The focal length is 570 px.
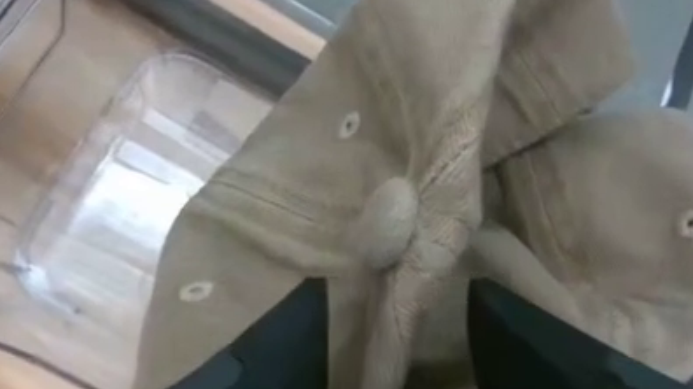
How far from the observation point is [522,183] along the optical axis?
0.588 ft

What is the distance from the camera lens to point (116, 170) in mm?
285

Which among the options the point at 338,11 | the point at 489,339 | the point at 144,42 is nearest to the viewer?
the point at 489,339

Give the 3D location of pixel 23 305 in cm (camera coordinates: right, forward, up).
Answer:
(-15.1, 26.3, -5.2)

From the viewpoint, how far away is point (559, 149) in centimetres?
17.7

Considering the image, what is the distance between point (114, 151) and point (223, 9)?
92 millimetres

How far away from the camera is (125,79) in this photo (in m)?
0.29

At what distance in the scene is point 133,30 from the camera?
0.30 m

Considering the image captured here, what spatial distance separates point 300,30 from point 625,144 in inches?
7.34

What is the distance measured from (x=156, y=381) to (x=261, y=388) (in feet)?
0.27

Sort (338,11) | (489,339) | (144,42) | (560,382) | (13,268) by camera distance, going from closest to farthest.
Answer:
(560,382)
(489,339)
(13,268)
(144,42)
(338,11)

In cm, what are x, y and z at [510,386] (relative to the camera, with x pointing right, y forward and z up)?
(2.4, 8.4, -2.9)

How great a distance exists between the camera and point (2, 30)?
285mm

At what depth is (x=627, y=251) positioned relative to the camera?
153 mm

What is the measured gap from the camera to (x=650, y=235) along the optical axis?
15.2 centimetres

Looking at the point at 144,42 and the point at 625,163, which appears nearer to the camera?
the point at 625,163

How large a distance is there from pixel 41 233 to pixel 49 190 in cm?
2.2

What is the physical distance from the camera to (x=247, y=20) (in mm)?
295

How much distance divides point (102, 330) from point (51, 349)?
2.3 centimetres

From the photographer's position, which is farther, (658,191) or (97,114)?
(97,114)

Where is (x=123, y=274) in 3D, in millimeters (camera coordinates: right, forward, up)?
(-109, 276, -39)

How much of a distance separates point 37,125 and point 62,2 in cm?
6.8

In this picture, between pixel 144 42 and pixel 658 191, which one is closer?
pixel 658 191
